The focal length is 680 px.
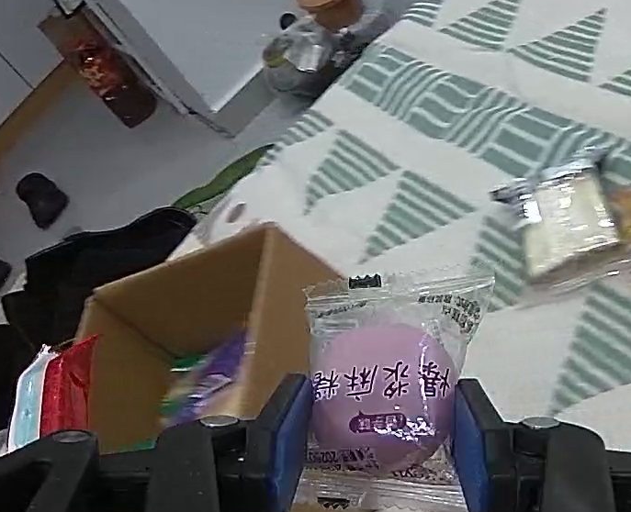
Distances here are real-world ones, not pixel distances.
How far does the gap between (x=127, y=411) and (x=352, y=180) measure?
21.5cm

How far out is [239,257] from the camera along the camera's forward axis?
0.350m

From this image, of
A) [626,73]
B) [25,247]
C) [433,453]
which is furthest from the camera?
[25,247]

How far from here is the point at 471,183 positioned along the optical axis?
16.07 inches

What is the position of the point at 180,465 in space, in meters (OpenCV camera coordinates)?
(-0.018, 0.027, 0.085)

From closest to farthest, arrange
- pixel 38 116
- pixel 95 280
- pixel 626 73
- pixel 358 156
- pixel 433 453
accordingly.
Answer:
pixel 433 453 < pixel 626 73 < pixel 358 156 < pixel 95 280 < pixel 38 116

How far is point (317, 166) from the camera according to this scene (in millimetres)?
498

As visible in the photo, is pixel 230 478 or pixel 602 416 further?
pixel 602 416

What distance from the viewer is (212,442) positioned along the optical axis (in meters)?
0.097

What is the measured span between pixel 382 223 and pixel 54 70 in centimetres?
230.6

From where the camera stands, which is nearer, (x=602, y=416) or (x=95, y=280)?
(x=602, y=416)

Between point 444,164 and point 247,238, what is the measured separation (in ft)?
0.513

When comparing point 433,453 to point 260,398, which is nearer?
point 433,453

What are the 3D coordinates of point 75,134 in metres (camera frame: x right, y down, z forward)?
(-0.761, -0.375, 2.054)

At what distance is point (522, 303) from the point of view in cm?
33.7

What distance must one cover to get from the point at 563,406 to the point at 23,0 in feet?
8.100

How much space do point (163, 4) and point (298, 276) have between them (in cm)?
117.9

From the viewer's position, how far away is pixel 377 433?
12.8 centimetres

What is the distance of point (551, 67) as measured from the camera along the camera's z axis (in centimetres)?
42.5

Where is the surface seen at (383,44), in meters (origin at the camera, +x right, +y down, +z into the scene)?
(0.055, -0.177, 0.553)

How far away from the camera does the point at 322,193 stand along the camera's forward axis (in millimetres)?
477

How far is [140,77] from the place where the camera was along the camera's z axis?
71.02 inches

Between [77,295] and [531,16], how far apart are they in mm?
845
